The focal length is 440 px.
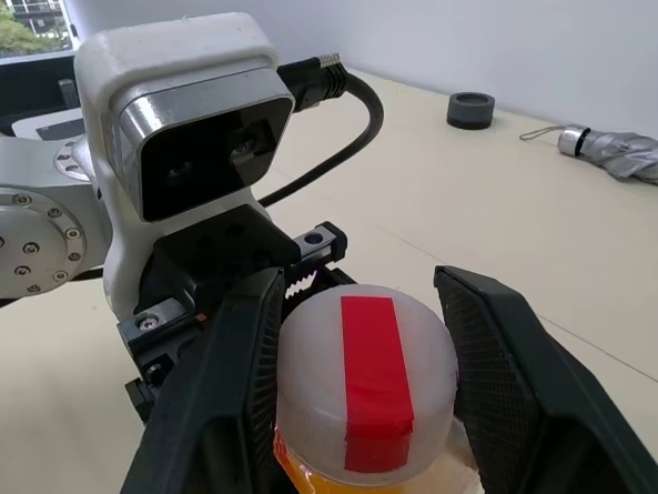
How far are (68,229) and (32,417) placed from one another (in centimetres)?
16.9

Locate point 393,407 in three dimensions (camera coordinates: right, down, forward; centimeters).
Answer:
(1.1, 2.9, 8.0)

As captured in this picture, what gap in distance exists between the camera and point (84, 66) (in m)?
0.10

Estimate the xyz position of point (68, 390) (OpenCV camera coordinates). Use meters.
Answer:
(-0.174, 0.095, 0.286)

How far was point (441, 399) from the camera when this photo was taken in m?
0.08

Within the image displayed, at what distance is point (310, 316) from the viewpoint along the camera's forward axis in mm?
96

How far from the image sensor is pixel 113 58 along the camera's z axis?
92 millimetres

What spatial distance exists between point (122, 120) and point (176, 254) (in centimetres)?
5.1

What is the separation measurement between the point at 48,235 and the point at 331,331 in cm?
14.0

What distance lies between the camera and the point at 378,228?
424 mm

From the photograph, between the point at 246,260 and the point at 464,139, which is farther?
the point at 464,139

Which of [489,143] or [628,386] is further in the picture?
[489,143]

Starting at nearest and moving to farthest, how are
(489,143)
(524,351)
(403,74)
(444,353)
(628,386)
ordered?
(524,351) → (444,353) → (628,386) → (489,143) → (403,74)

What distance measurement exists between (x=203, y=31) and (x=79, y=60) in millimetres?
29

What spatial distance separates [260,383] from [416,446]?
3.5 cm

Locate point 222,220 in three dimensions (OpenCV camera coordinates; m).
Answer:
(-0.036, -0.009, 0.148)

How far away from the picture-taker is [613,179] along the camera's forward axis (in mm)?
488

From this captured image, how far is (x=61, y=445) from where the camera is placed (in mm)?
257

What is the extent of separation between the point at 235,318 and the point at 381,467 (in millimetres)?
39

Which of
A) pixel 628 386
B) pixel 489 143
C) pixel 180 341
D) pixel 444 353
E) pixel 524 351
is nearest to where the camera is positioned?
pixel 524 351

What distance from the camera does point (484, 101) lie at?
2.010 ft

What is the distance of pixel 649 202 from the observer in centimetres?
44.8

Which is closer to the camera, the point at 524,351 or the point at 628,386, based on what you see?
the point at 524,351
